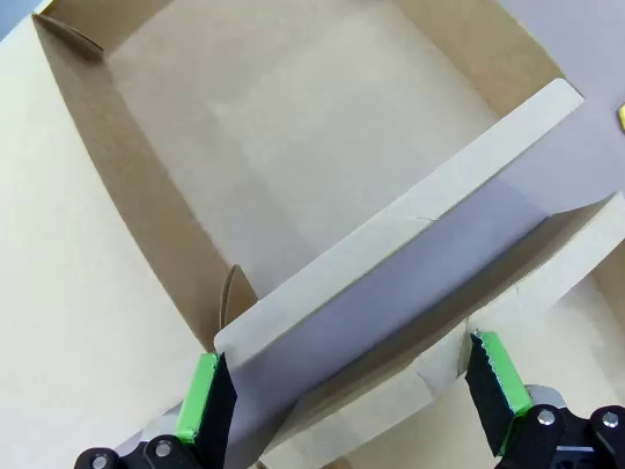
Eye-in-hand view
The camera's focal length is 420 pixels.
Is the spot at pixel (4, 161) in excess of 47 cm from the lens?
no

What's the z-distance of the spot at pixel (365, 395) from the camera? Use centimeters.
14

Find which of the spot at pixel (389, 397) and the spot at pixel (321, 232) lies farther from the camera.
spot at pixel (321, 232)

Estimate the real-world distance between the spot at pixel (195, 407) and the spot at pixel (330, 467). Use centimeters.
15

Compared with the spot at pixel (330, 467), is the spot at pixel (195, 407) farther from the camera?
no

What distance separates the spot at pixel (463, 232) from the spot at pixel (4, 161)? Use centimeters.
27

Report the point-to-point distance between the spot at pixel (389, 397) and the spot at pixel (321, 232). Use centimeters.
13

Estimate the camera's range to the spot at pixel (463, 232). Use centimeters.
23

